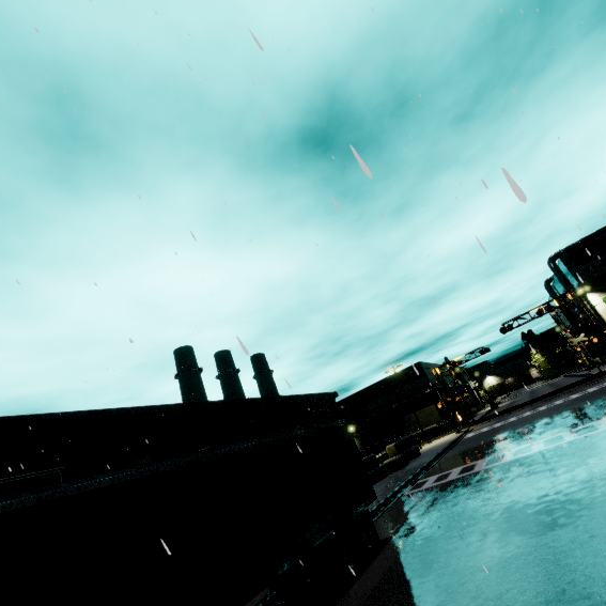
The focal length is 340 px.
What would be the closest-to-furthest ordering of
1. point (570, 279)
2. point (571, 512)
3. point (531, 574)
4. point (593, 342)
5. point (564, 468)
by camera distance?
point (531, 574), point (571, 512), point (564, 468), point (593, 342), point (570, 279)

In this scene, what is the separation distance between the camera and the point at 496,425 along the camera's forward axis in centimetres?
3163

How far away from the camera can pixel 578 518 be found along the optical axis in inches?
266

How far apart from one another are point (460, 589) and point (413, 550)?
320 centimetres

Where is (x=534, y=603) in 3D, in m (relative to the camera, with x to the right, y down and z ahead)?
(3.50, 4.52, 4.77)

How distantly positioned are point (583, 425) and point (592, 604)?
14937mm

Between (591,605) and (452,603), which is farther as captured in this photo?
(452,603)

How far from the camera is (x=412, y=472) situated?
21636 mm

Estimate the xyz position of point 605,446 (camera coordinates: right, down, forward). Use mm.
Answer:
(10334, 4901, 10922)

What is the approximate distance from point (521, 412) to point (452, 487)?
27.5 meters

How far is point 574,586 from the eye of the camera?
4767mm

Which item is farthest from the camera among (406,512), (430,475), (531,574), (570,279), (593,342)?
(570,279)

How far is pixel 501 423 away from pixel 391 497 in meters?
20.8

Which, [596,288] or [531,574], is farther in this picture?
[596,288]

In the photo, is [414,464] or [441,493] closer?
[441,493]

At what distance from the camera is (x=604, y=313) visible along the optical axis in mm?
40914

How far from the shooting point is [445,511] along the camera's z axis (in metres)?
11.2

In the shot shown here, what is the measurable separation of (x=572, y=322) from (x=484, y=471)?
53.7 m

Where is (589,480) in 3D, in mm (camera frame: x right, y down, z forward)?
(7691, 4764, 8565)

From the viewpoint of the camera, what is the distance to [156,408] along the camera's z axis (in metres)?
25.3

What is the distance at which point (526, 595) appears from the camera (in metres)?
5.02

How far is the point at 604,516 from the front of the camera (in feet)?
21.0

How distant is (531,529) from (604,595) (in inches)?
126
